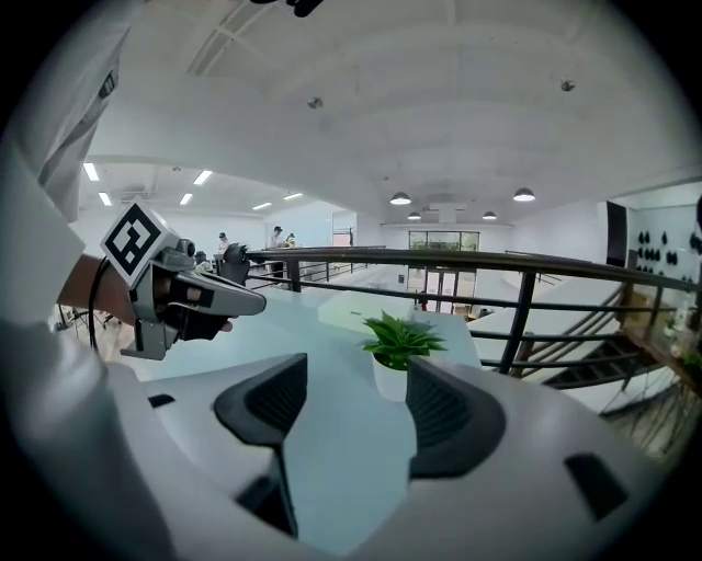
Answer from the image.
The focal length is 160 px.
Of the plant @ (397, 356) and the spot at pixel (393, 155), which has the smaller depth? plant @ (397, 356)
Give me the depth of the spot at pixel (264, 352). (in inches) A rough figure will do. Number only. 16
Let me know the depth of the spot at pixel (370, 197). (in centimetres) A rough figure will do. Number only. 563
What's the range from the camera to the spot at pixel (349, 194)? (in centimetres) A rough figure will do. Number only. 447
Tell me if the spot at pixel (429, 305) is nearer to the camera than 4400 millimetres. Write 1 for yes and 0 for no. 0
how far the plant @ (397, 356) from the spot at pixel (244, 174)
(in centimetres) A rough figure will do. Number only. 292
